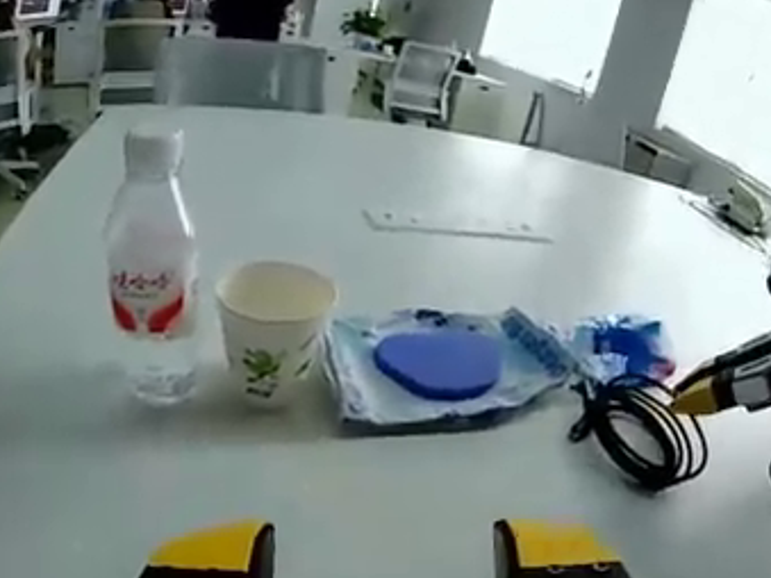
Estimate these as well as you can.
Explaining to a person looking back at the camera: is the paper cup on their left or right relative to the blue disc?
Right.
Looking through the camera, which side of the paper cup does the blue disc not sit on, right or left?
Left.
